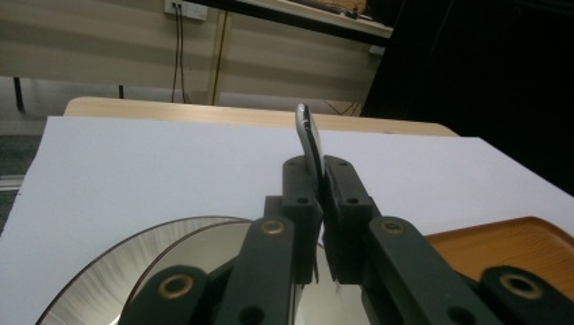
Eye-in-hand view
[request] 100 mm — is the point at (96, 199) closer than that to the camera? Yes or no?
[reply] no
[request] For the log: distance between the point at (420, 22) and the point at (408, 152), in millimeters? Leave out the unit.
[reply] 1066
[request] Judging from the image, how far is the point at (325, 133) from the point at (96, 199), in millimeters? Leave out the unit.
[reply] 331
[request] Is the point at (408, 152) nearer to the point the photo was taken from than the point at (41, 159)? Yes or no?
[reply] no
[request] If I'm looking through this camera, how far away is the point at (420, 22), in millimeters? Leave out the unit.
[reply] 1297
